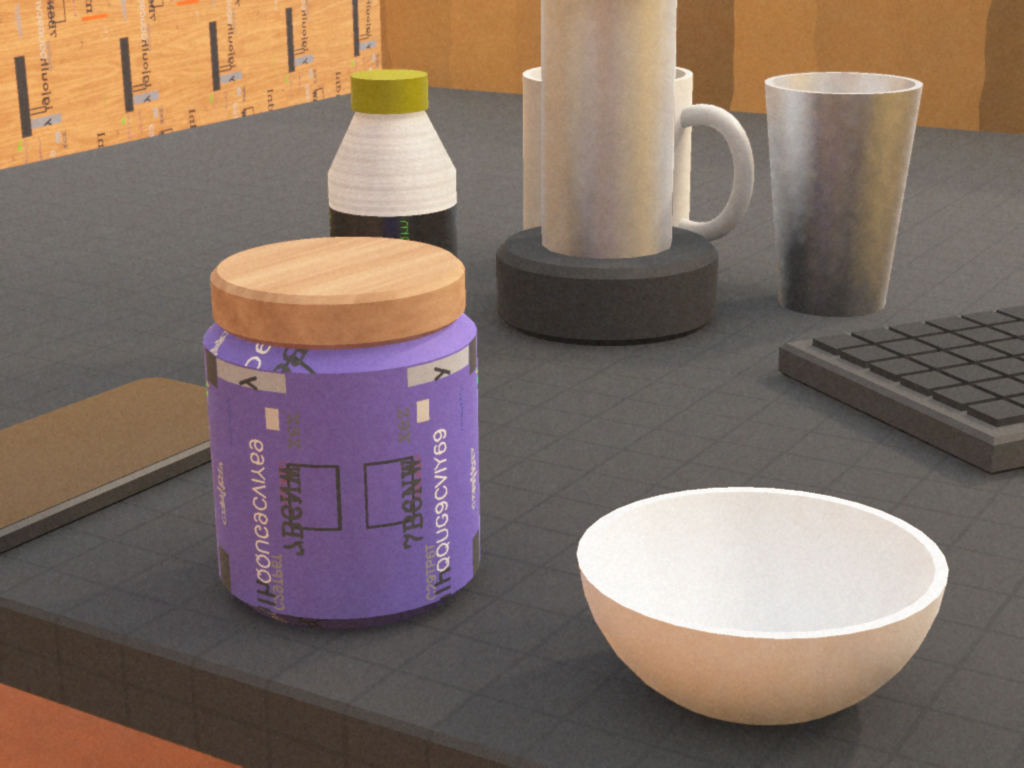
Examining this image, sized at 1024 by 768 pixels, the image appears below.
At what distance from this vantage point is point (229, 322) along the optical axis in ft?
1.49

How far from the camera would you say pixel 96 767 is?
1.59 meters

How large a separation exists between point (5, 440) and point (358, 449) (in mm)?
204

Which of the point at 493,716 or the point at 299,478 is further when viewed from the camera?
the point at 299,478

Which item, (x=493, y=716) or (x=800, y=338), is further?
(x=800, y=338)

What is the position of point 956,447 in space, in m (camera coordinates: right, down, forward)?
(0.157, 0.022, 0.593)

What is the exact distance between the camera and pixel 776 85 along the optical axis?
778 millimetres

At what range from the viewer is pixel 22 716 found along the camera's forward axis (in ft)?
5.52

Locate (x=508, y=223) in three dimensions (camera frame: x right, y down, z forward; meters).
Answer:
(-0.002, -0.092, 0.963)

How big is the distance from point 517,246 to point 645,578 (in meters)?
0.33

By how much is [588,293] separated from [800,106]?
128 millimetres

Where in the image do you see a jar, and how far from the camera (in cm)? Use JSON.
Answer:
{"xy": [343, 429], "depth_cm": 44.8}

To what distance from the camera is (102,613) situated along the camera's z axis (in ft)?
1.59

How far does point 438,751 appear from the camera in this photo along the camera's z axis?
417 millimetres

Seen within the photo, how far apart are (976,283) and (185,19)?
12.026 feet

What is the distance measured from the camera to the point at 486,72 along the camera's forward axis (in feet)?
4.77

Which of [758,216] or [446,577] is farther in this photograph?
[758,216]

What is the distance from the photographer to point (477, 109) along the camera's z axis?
136.3 cm
